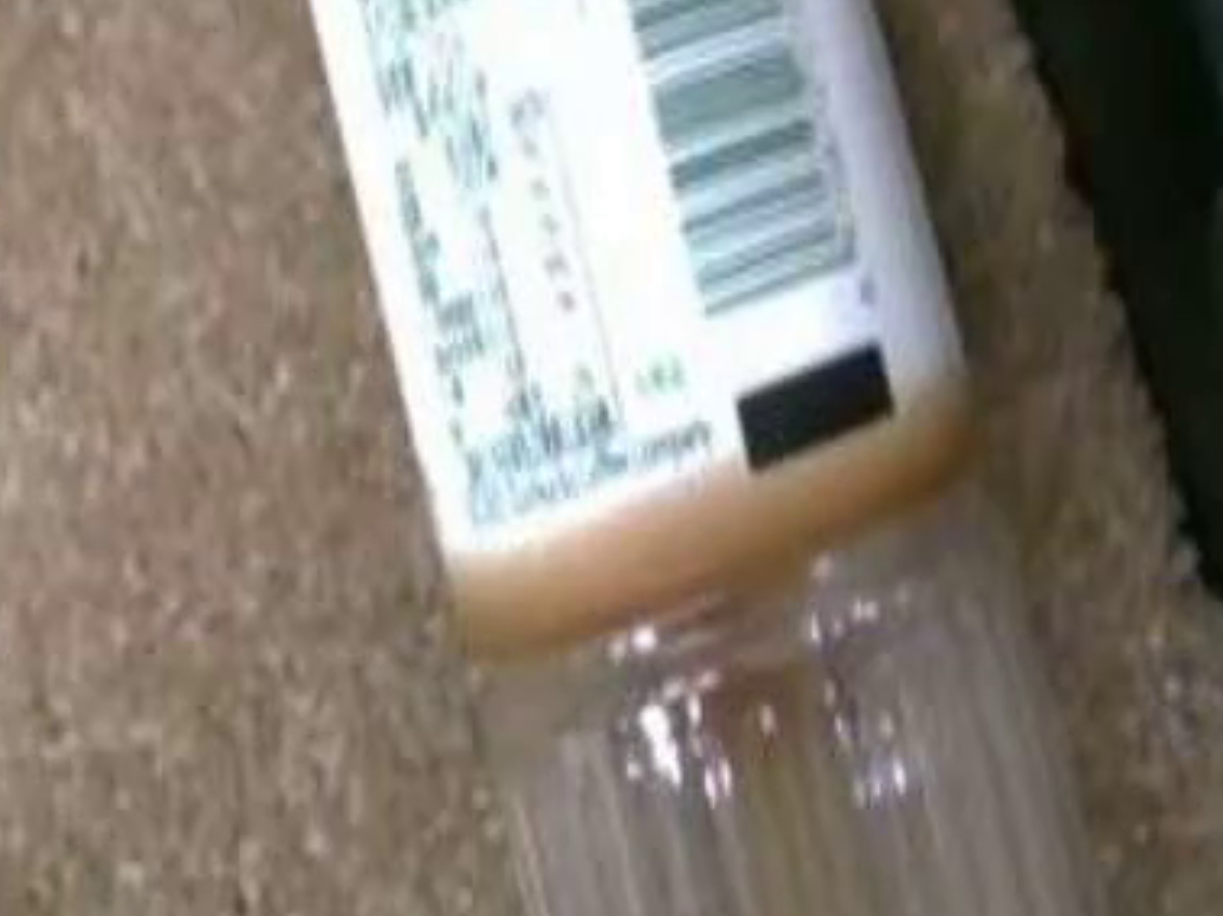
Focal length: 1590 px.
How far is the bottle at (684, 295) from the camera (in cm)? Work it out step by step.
Actual size ≈ 5.0 cm
Edge pixels: (396, 364), (934, 236)
Apparent size = sqrt((934 - 396)^2 + (364 - 236)^2) = 553 px
Depth = focal length * actual size / apparent size = 1590 * 5.0 / 553 = 14.4 cm
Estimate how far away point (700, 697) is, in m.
0.135
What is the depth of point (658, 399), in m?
0.133
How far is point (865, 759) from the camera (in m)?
0.138
